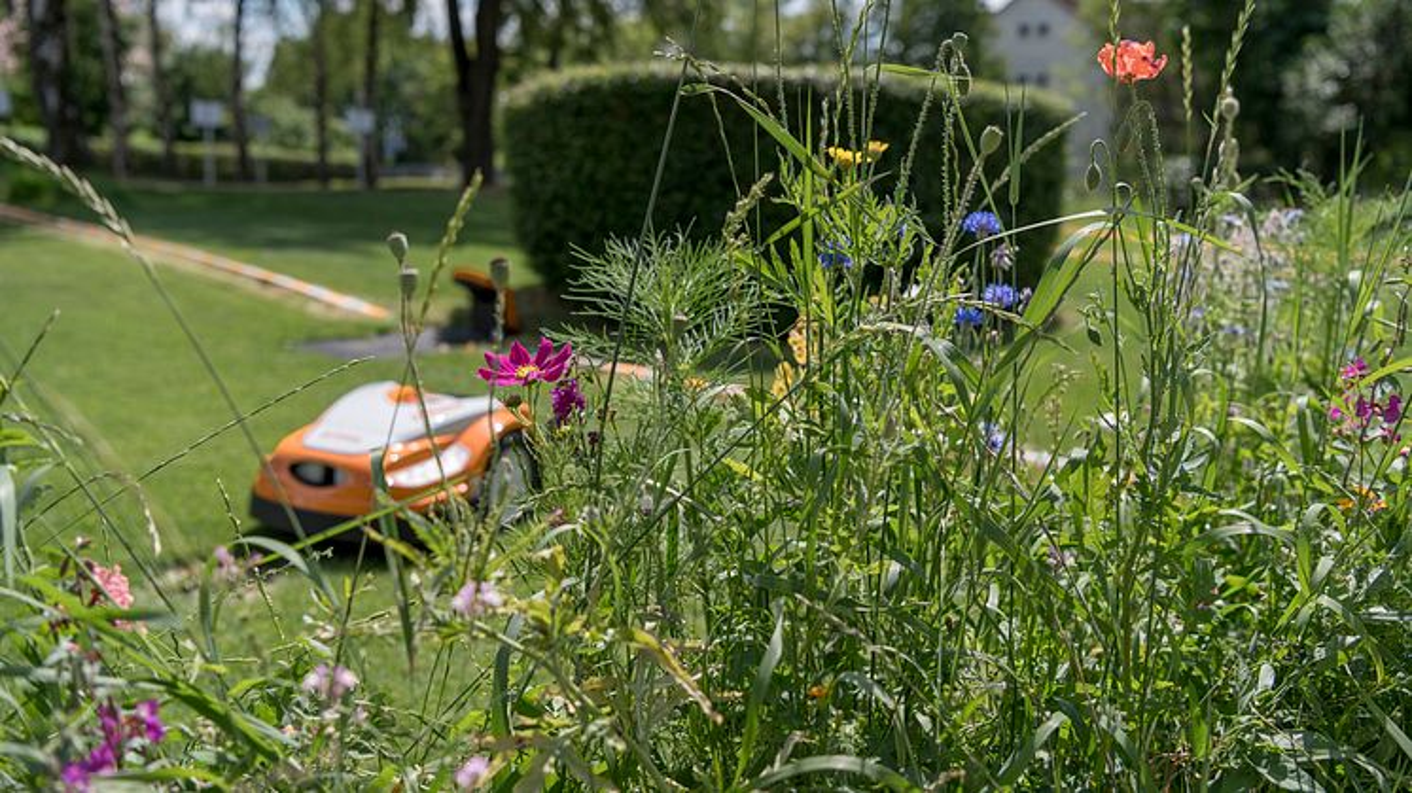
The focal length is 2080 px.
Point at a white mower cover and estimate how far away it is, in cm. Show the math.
Position in the image: (388, 419)
Endpoints: (305, 434), (498, 404)
Size in pixels = sqrt((498 - 305)**2 + (434 - 404)**2) = 195 px
Physical size ~ 39.6 cm
Depth = focal length * physical size / size in pixels = 2080 * 39.6 / 195 = 422.4 cm
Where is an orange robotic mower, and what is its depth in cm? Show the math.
Position in the image: (405, 453)
Endpoints: (258, 479), (523, 434)
Size in pixels = sqrt((523 - 258)**2 + (479 - 434)**2) = 269 px
Physical size ~ 52.9 cm
Depth = focal length * physical size / size in pixels = 2080 * 52.9 / 269 = 409.0 cm
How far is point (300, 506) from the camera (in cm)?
412.8
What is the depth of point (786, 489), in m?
2.40
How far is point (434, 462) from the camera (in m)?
3.95
